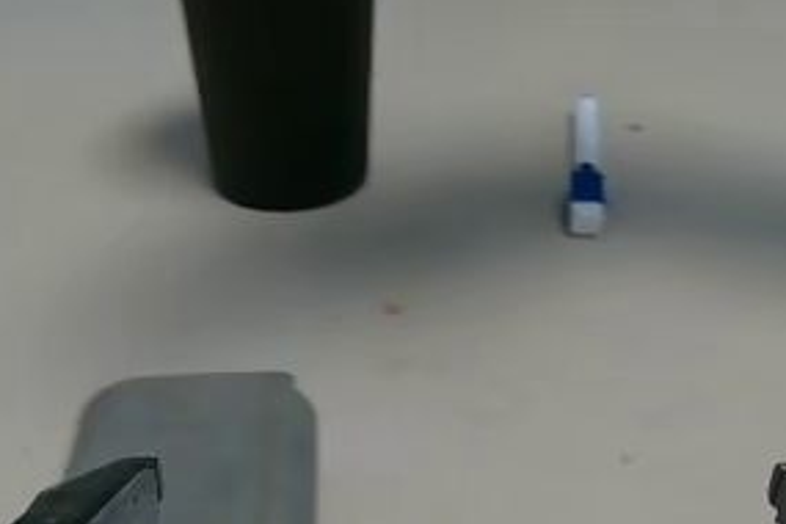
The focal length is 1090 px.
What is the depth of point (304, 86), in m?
0.362
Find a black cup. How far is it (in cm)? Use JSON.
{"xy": [277, 9], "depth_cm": 34.2}
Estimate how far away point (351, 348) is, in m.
0.319
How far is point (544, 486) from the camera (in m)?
0.266
